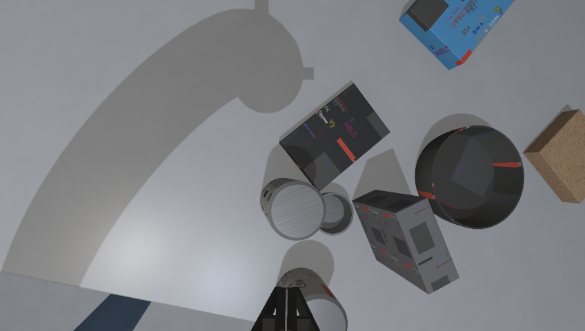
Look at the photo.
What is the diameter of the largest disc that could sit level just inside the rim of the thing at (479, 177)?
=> ~14.4 cm
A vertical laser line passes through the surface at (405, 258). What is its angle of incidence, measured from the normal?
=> ~90 degrees
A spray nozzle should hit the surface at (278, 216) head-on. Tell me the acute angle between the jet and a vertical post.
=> ~0 degrees
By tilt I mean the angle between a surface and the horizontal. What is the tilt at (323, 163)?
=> ~0 degrees
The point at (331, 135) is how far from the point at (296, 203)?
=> ~15.1 cm
